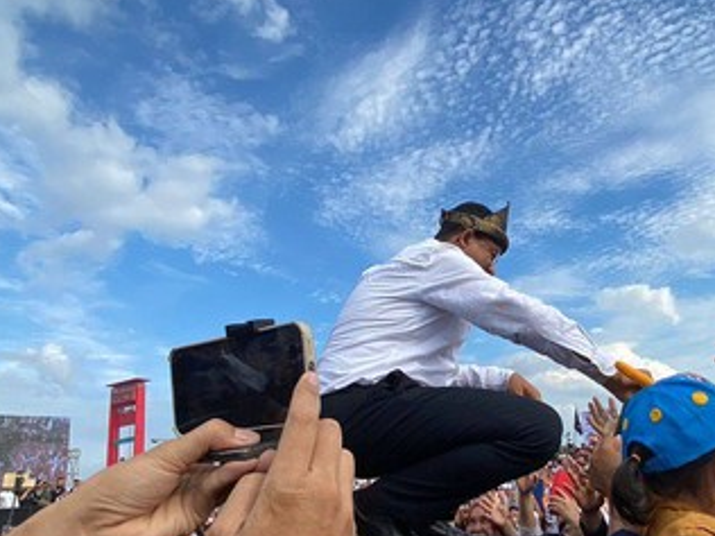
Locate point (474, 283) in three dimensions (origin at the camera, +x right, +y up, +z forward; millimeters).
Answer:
(436, -66, 2622)

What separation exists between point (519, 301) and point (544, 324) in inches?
4.9

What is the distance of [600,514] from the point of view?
3.18 m

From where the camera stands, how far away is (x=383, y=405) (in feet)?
7.98

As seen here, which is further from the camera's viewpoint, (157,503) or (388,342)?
(388,342)

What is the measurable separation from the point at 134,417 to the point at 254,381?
110ft

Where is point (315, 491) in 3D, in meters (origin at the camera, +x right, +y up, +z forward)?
(-0.04, -0.21, 0.68)

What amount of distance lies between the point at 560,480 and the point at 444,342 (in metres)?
2.68

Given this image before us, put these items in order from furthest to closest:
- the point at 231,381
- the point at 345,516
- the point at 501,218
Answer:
the point at 501,218 → the point at 231,381 → the point at 345,516

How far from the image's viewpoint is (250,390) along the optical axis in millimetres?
1577

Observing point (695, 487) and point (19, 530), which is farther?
point (695, 487)

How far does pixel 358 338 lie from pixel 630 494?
44.6 inches

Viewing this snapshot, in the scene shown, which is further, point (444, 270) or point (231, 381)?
point (444, 270)

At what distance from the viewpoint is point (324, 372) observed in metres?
2.64

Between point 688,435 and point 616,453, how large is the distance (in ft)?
2.43

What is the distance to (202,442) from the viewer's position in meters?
0.95

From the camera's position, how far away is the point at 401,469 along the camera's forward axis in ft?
8.10

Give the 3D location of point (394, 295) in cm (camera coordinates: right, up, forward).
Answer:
(15, -11, 273)

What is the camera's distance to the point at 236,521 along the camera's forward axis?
0.73 m

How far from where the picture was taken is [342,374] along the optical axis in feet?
8.57

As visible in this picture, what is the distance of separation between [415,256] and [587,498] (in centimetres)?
147

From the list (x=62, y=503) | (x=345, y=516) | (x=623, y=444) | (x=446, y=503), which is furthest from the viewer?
(x=446, y=503)

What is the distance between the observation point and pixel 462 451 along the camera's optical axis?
2364mm
